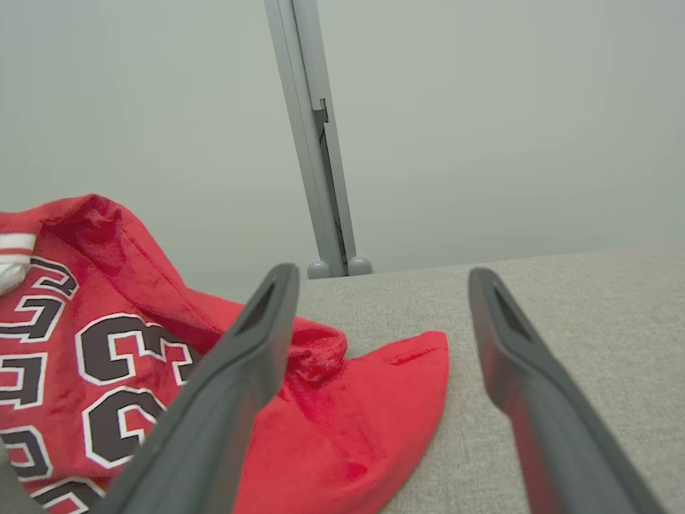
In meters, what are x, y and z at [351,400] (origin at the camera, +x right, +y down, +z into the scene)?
(0.005, 0.079, 0.238)

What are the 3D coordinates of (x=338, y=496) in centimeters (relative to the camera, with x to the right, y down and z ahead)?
(-0.1, 10.2, 18.4)

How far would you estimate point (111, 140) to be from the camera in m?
0.691

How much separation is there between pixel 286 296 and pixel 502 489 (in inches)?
6.66

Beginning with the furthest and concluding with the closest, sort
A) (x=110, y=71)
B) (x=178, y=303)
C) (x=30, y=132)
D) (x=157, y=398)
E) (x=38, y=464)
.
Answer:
(x=30, y=132) → (x=110, y=71) → (x=178, y=303) → (x=157, y=398) → (x=38, y=464)

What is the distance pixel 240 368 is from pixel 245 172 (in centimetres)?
64.3

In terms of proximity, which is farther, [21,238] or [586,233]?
[586,233]

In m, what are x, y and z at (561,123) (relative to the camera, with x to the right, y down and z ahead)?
(0.316, -0.194, 0.588)

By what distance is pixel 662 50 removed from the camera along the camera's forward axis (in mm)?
525

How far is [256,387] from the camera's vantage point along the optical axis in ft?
0.275

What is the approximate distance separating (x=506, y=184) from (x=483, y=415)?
1.580 feet

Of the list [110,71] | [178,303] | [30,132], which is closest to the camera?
[178,303]

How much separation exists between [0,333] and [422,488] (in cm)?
21.4

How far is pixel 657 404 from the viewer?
222mm

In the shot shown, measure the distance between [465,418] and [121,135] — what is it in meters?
0.664

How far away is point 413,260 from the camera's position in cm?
72.1

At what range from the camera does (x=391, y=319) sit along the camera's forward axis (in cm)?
34.2

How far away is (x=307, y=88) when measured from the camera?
0.629 metres

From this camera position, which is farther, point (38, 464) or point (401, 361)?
point (401, 361)

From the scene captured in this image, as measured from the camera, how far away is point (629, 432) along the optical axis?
21.1cm

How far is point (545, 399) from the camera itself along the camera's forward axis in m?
0.067

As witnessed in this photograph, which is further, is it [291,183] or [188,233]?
[188,233]

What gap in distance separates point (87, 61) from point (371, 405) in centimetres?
66.7
